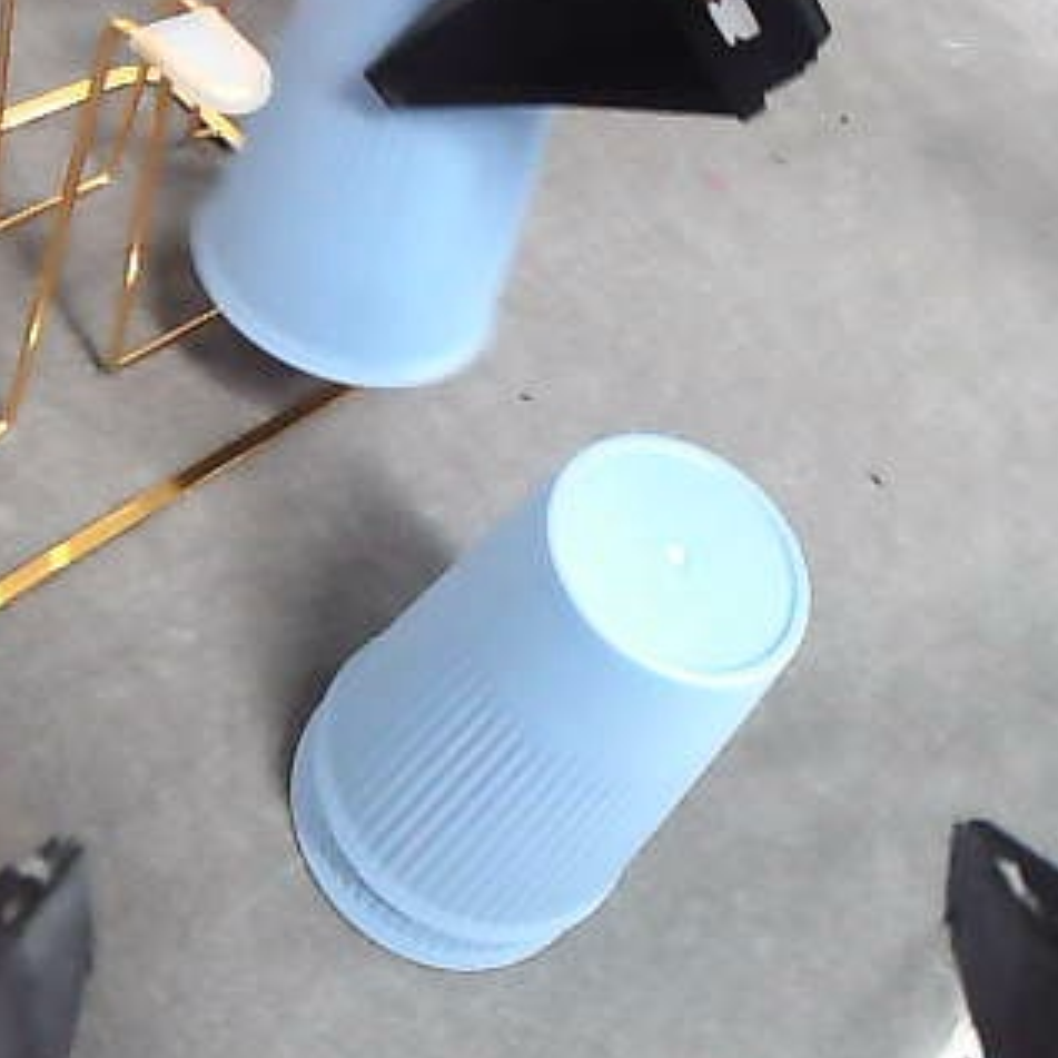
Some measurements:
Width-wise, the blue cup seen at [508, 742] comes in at 70 mm.
